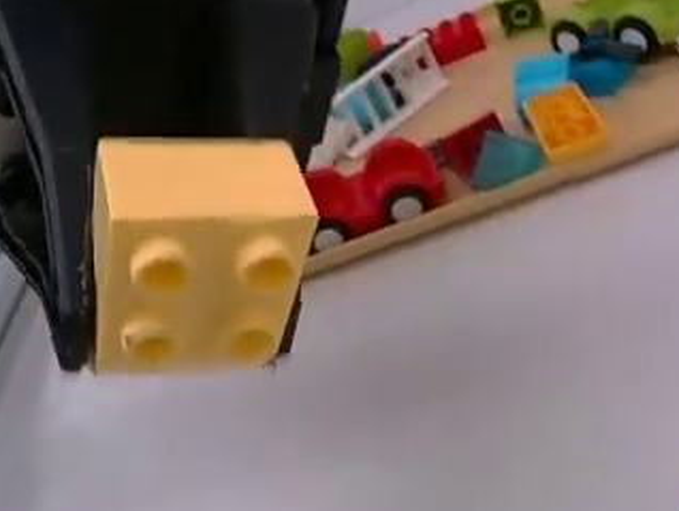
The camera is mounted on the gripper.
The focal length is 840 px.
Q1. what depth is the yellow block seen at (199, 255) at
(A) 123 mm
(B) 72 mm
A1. A

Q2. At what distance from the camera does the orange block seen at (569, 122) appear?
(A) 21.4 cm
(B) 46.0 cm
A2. B

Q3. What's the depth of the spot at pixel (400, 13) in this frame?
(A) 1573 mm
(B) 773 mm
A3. B

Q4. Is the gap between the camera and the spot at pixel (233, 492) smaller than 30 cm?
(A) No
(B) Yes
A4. A

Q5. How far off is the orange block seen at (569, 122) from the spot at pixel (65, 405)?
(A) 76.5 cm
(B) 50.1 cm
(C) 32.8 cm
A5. C

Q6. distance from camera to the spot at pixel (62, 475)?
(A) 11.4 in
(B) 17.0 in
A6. B

